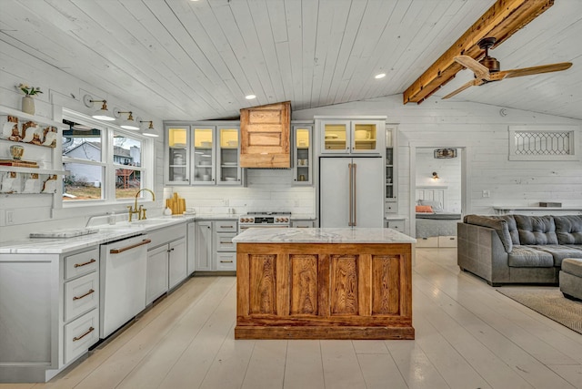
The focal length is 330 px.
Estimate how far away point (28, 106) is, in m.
2.529
